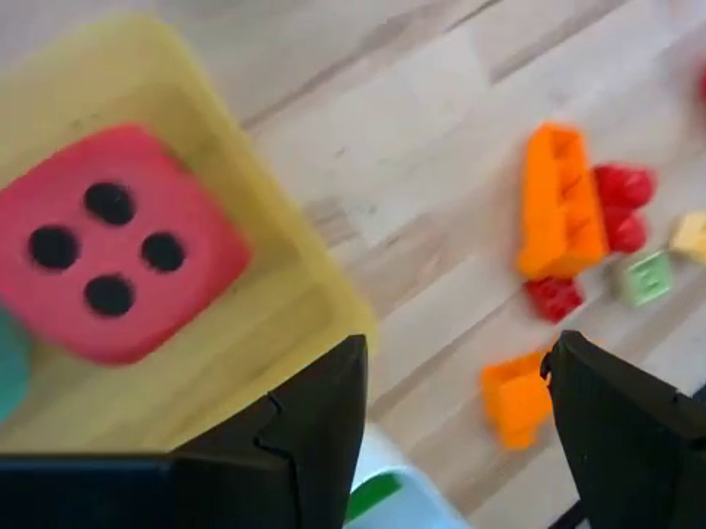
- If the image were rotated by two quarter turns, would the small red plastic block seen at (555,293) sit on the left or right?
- left
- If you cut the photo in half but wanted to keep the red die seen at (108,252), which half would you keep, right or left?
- left
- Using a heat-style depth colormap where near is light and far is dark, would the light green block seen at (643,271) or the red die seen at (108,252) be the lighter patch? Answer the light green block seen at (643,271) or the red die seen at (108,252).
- the red die
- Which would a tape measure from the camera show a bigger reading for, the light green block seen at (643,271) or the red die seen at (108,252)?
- the light green block
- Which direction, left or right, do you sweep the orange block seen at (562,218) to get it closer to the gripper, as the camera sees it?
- left
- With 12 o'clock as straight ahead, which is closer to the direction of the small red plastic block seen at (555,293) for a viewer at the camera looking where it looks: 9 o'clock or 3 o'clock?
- 3 o'clock
